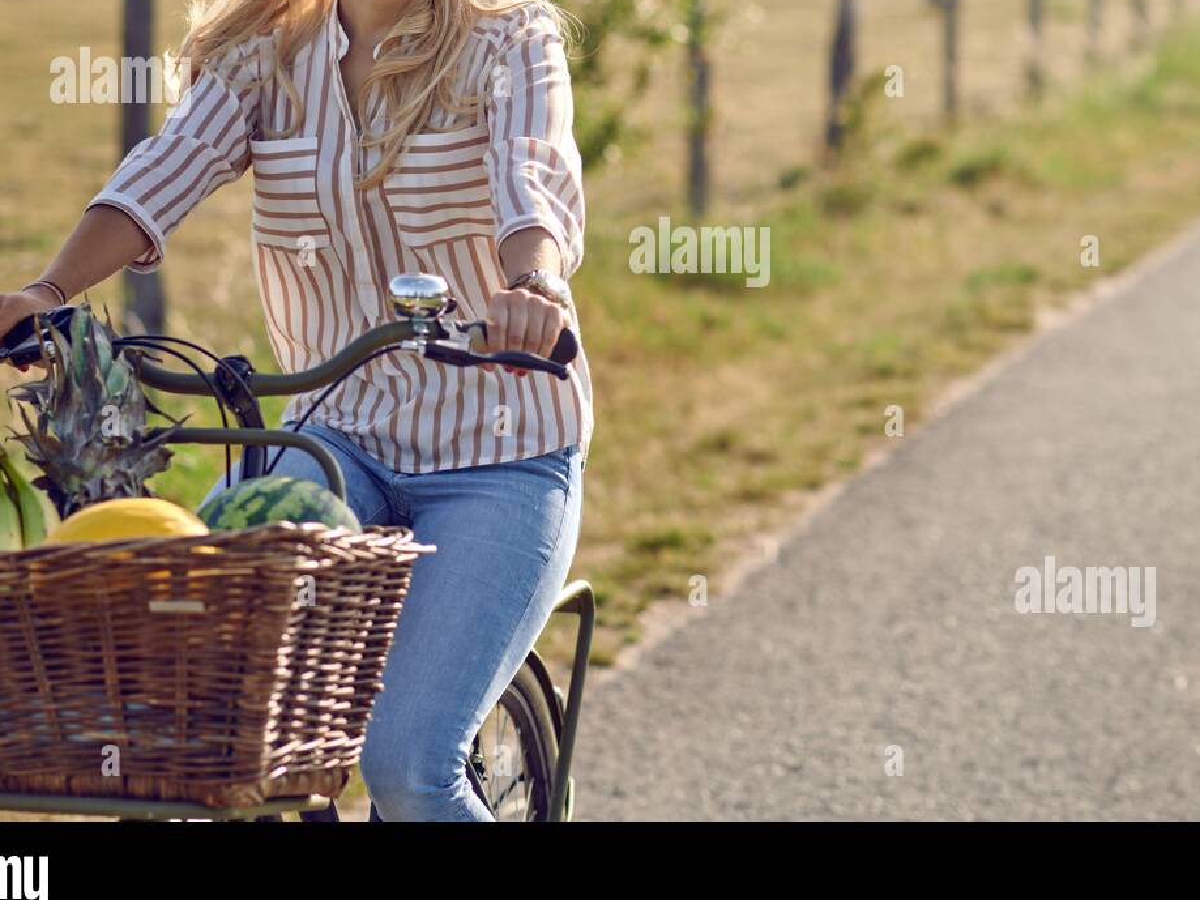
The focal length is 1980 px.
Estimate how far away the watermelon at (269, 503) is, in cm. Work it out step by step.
Opposite edges: (197, 513), (354, 512)
Physical size ≈ 18.8 cm
Size in the image = √((354 - 197)² + (513 - 512)²) = 157 px
Distance = focal length · physical size / size in the image = 1980 · 18.8 / 157 = 237.1 cm
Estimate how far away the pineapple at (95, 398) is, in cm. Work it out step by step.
Opposite edges: (43, 339), (154, 494)
Physical size ≈ 23.0 cm
Size in the image = √((154 - 43)² + (494 - 339)²) = 191 px
Distance = focal length · physical size / size in the image = 1980 · 23.0 / 191 = 238.4 cm
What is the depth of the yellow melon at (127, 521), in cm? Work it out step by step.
Opposite edges: (47, 538), (207, 527)
Physical size ≈ 18.1 cm
Size in the image = √((207 - 47)² + (538 - 527)²) = 160 px
Distance = focal length · physical size / size in the image = 1980 · 18.1 / 160 = 224.0 cm
